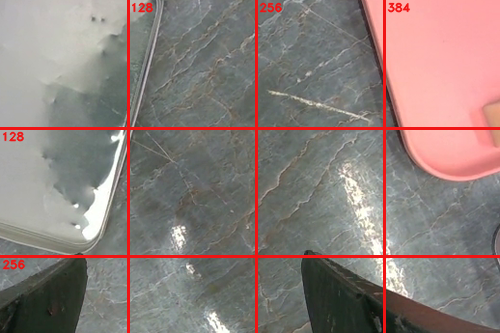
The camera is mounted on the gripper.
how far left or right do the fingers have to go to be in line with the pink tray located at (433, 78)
14.7 cm to the right

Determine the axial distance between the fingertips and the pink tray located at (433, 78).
13.0 cm

